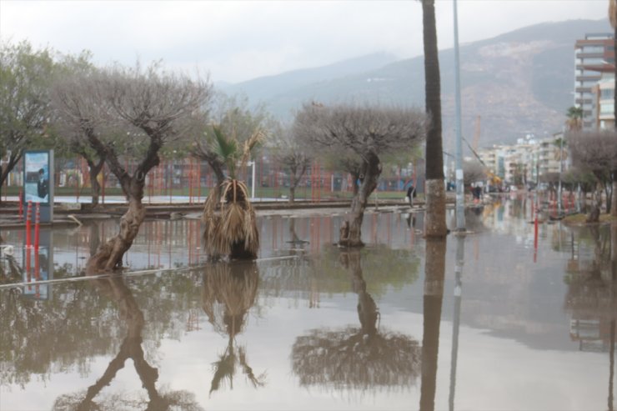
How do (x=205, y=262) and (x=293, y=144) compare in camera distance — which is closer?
(x=205, y=262)

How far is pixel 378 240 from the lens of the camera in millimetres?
23625

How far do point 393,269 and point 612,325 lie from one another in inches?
243

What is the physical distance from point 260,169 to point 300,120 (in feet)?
125

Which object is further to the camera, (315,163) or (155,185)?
(155,185)

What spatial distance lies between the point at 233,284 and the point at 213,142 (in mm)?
5295

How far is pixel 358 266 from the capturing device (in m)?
16.2

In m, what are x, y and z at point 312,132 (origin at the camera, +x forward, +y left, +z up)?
(21.48, -0.10, 1.96)

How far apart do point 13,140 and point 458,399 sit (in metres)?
33.1

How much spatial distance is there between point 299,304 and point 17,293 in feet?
14.2

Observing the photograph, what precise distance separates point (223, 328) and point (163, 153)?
119 ft

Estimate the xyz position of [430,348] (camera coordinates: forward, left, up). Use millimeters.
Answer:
(8305, -1259, -1478)

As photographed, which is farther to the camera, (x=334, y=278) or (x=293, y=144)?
(x=293, y=144)

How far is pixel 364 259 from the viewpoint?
1753 cm

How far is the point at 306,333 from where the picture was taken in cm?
911

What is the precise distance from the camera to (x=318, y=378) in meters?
7.21

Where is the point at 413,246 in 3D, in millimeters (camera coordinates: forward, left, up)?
(21328, -2770, -1082)

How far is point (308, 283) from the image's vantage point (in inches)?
534

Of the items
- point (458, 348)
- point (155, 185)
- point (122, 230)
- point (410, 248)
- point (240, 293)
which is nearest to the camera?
point (458, 348)

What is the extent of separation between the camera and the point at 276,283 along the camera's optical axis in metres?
13.4

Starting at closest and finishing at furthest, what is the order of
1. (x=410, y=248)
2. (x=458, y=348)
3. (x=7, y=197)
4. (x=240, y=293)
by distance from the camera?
(x=458, y=348) → (x=240, y=293) → (x=410, y=248) → (x=7, y=197)

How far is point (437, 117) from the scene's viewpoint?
22562mm

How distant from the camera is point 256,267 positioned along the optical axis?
15797mm
